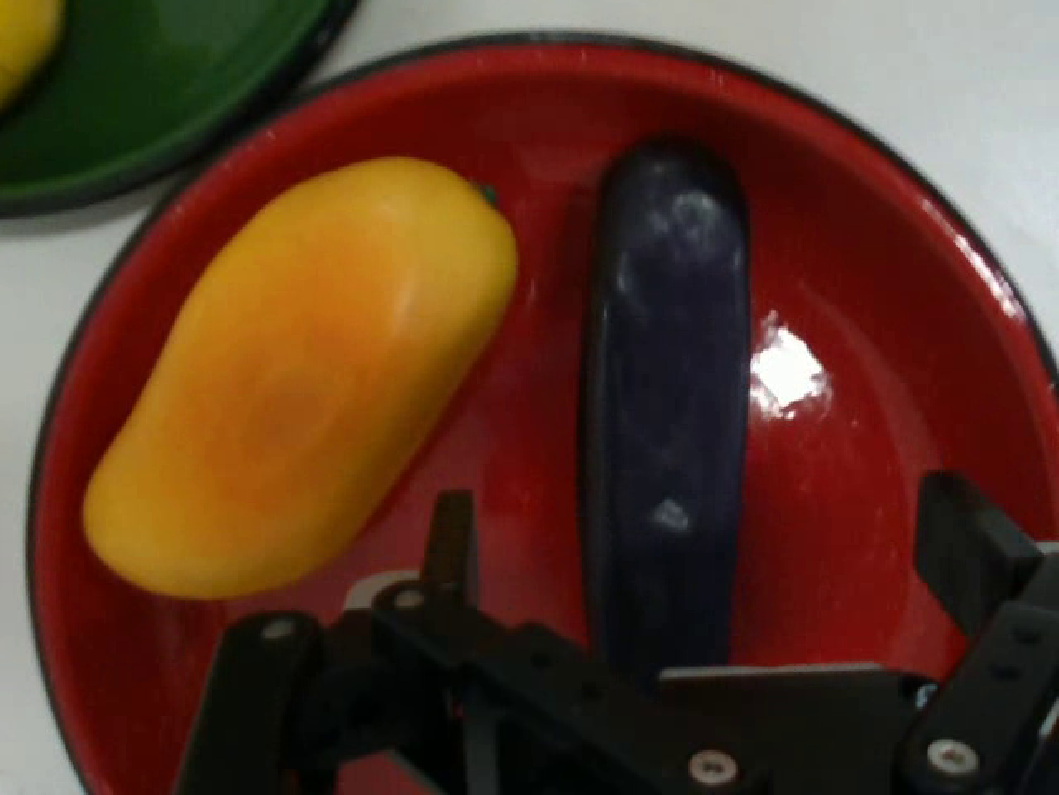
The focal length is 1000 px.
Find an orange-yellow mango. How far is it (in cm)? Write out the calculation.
Pixel: (306, 373)
Endpoints: (161, 594), (437, 165)
Span in the image = √((437 - 161)² + (594 - 165)²) = 510 px
Real span ≈ 11.0 cm
Distance = focal length · real span / span in the image = 1000 · 11.0 / 510 = 21.6 cm
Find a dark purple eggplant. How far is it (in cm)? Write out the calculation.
Pixel: (666, 414)
Endpoints: (648, 671), (681, 145)
Span in the image = √((681 - 648)² + (671 - 145)²) = 527 px
Real span ≈ 11.7 cm
Distance = focal length · real span / span in the image = 1000 · 11.7 / 527 = 22.2 cm
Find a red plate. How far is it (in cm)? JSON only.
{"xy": [894, 216], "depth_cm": 22.4}
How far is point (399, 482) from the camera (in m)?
0.263
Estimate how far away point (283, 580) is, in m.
0.224
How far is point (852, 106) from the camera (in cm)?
25.0
